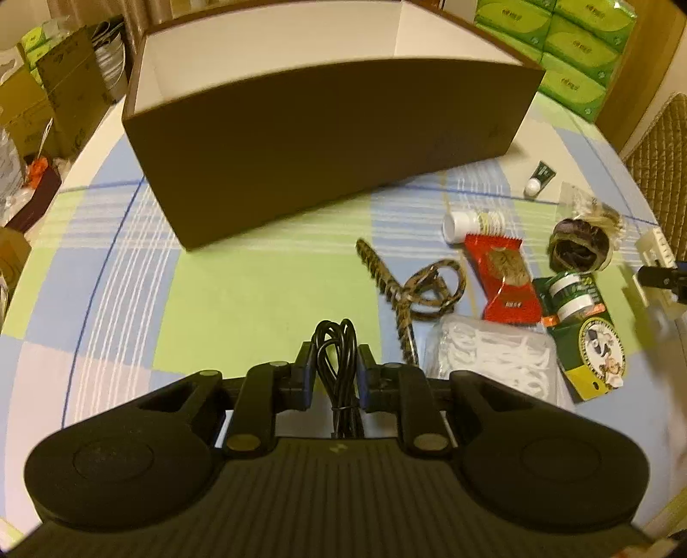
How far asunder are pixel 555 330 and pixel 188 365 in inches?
10.29

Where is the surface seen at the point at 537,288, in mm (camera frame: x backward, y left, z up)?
(-219, -160, -13)

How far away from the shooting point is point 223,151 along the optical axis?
16.6 centimetres

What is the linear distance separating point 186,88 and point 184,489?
1.350 ft

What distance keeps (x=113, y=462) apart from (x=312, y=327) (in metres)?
0.158

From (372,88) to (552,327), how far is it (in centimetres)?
21.4

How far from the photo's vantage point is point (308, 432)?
163mm

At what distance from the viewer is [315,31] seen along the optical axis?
0.323m

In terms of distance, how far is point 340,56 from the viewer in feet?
1.213

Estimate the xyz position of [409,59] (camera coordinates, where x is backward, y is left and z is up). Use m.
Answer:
(-0.162, -0.044, 0.131)

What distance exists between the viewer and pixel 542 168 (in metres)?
0.288

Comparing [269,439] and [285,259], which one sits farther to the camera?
[285,259]

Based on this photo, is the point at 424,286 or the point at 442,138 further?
the point at 442,138

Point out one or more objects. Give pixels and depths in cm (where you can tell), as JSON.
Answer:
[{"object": "coiled black cable", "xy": [337, 361]}, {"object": "open brown cardboard box", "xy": [326, 137], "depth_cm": 19.2}, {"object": "checked-cloth counter", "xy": [241, 296], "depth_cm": 20.6}]

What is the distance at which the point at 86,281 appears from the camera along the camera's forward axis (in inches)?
7.92

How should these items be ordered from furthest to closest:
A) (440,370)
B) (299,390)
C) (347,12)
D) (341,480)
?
(347,12)
(440,370)
(299,390)
(341,480)

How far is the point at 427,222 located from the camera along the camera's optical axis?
0.250m

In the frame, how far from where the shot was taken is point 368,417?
0.164m
